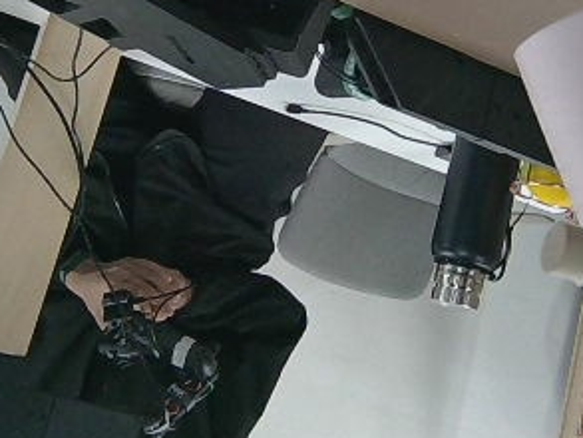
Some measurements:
| point (166, 192) range from camera (centimetres) | 148.1 |
| Distance (point (166, 192), point (48, 437)) (centimetres) | 49.5 |
| farther of point (80, 114) and point (229, 146) | point (229, 146) |
| camera distance difference point (68, 186) vs point (211, 82) (centimetres) | 40.7 |
